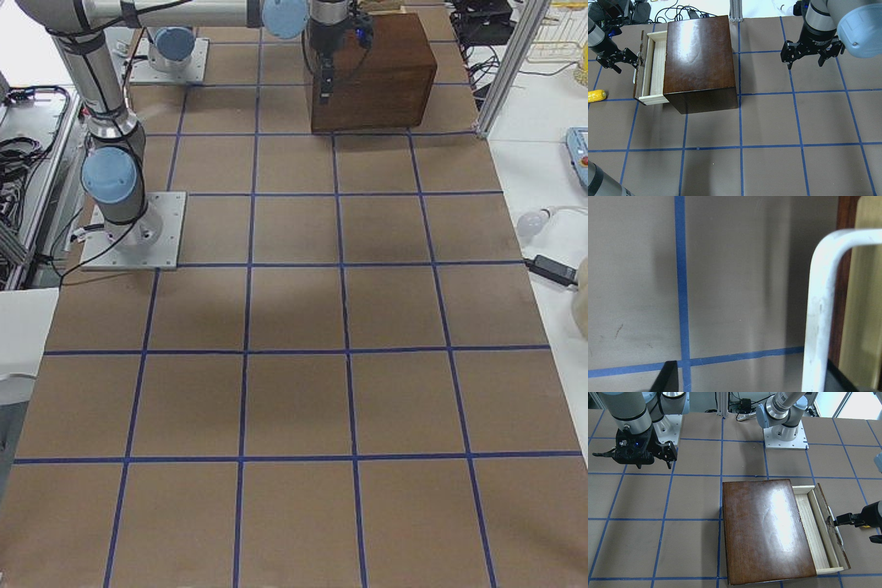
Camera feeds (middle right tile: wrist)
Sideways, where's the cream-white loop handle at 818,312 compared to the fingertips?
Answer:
4.0 cm right to line up with the cream-white loop handle at 818,312.
